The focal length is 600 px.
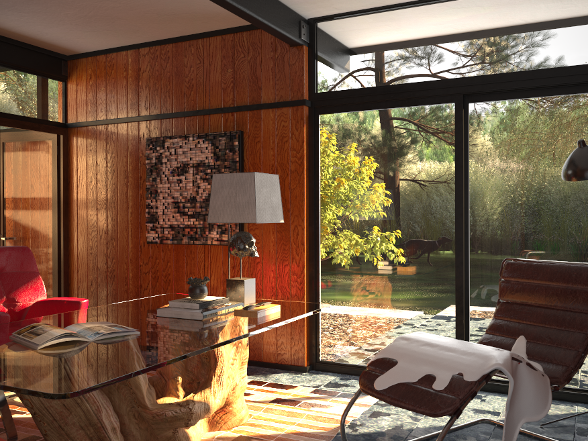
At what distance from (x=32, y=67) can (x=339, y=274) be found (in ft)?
10.3

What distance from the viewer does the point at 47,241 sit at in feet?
17.7

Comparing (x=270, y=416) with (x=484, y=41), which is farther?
(x=484, y=41)

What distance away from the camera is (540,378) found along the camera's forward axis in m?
2.59

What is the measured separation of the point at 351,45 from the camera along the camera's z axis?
4.22 m

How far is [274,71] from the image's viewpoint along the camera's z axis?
174 inches

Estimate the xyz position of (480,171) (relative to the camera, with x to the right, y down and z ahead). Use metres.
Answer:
(1.22, -0.32, 3.87)

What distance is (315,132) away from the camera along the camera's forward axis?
4348 mm

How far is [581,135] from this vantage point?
11.8ft

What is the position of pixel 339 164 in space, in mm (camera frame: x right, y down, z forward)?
(326, -400, 4270)

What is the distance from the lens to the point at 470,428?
3.15m

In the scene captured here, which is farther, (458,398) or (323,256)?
(323,256)

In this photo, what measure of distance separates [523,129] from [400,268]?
1203 millimetres

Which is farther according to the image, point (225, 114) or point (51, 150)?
point (51, 150)

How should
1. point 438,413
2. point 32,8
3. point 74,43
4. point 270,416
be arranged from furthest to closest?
1. point 74,43
2. point 32,8
3. point 270,416
4. point 438,413

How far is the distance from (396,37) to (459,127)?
0.77m

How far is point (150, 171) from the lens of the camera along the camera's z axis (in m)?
4.87

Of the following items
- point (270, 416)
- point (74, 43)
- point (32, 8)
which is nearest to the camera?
point (270, 416)

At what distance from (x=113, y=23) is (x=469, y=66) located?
8.57 ft

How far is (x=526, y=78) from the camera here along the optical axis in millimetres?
3673

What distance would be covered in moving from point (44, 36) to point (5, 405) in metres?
3.06

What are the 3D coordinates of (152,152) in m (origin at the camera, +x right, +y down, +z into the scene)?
(-1.15, -0.55, 4.85)

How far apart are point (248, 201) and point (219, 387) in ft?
3.20
